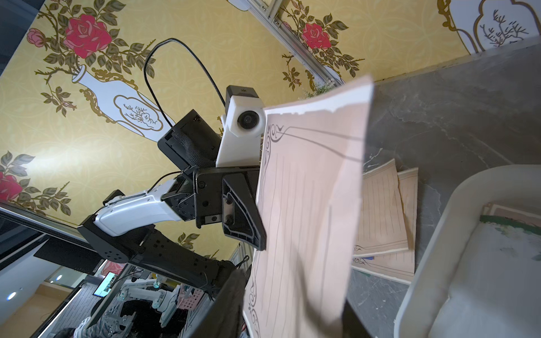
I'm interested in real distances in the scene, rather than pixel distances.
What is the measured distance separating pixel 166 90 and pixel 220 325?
2.449 ft

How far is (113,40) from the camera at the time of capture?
0.57 metres

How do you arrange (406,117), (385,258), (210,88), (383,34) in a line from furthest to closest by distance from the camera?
(210,88)
(383,34)
(406,117)
(385,258)

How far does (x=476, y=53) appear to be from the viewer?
40.1 centimetres

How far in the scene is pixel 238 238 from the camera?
172 millimetres

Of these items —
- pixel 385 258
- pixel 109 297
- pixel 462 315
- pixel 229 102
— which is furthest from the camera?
pixel 109 297

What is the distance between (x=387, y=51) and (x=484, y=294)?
553mm

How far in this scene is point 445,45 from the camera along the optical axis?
1.417 feet

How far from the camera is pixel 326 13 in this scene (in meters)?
0.56

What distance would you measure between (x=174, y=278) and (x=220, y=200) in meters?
0.41

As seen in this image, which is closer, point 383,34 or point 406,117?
point 406,117

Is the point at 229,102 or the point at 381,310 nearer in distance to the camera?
the point at 229,102

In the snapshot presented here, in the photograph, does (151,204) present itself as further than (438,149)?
No

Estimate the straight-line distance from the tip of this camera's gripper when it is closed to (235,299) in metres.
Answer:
0.03

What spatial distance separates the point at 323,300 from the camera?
0.07 m

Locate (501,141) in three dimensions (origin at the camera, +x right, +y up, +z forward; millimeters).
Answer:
(340, 41, 286)

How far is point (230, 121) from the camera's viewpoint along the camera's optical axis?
175 millimetres

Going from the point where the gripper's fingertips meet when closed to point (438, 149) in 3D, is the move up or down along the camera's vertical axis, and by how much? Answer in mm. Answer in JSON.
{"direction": "up", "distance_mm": 88}

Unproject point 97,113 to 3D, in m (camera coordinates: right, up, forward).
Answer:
(-0.571, 0.168, 0.603)

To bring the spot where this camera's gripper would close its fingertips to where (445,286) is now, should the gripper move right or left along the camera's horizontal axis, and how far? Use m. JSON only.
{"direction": "right", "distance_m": 0.222}

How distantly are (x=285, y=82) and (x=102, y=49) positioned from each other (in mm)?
593

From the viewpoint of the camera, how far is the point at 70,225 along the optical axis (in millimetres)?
660

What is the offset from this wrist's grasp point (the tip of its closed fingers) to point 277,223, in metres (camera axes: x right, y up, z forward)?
(0.000, 0.017, 0.033)

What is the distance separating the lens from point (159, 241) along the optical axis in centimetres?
45.3

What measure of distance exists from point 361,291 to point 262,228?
286 millimetres

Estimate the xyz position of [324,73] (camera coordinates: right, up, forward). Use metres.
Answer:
(0.198, 0.372, 0.784)

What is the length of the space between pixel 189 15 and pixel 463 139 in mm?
794
